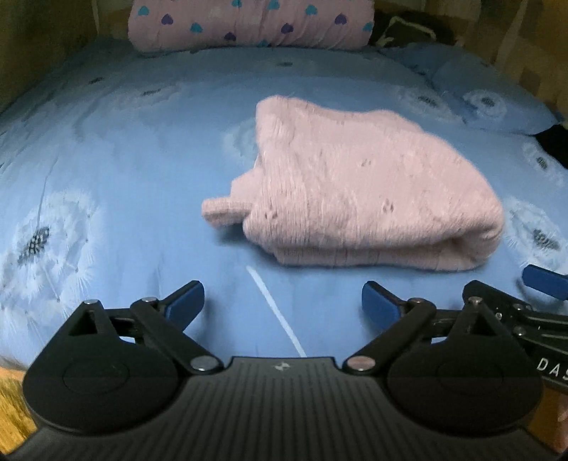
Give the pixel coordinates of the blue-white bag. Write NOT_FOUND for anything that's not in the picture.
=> NOT_FOUND
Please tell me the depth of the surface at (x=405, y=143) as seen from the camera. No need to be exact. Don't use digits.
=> Two hundred six millimetres
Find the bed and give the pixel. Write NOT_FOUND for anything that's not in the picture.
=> (x=106, y=149)
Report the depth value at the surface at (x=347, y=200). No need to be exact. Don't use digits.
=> One hundred fifty-nine millimetres
